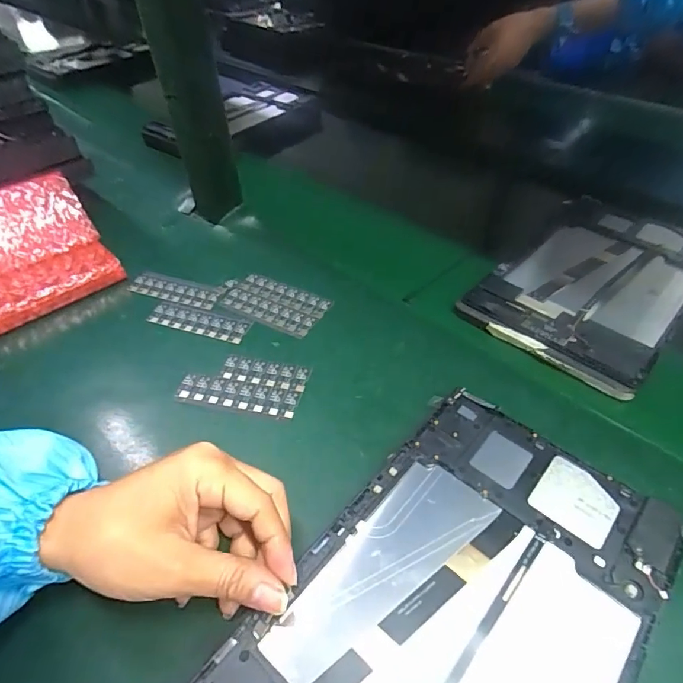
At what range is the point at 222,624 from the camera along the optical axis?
24.1 centimetres

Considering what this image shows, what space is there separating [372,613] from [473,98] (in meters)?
0.89

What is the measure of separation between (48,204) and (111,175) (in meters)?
0.18

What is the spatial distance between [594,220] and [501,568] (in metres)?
0.39

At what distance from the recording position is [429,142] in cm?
92.9

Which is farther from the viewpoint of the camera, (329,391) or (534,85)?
(534,85)

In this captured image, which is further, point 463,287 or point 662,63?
point 662,63

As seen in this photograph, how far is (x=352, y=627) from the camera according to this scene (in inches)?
8.97

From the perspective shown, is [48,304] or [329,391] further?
[48,304]

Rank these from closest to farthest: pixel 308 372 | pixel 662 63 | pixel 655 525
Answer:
pixel 655 525, pixel 308 372, pixel 662 63

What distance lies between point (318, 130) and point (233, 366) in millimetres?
528

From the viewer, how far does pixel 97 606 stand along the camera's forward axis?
253 millimetres

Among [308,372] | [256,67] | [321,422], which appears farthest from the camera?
[256,67]

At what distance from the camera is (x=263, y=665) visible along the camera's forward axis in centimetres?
21.8

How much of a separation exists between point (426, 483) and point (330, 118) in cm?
65.8

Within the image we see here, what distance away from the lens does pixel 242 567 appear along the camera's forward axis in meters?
0.23

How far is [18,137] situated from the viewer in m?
0.47

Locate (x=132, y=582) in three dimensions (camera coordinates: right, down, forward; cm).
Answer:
(-9.3, 10.7, 20.7)

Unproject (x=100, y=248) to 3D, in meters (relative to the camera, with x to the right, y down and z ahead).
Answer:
(-0.240, -0.093, 0.463)

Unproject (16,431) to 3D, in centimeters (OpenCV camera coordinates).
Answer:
(-18.3, 5.1, 26.4)

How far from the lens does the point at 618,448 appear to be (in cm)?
31.3

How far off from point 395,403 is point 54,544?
217 millimetres

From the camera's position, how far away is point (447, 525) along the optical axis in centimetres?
26.1
